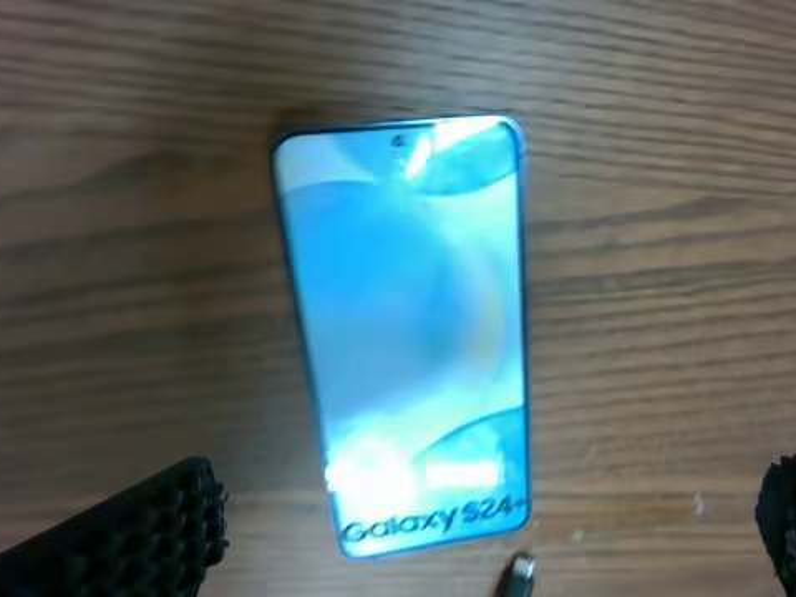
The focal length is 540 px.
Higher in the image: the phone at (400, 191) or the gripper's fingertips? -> the phone at (400, 191)
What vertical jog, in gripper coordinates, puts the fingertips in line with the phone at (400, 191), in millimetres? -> up: 30 millimetres
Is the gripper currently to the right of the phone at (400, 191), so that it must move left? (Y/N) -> Y
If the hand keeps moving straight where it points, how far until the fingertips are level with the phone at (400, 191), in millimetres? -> 90 millimetres
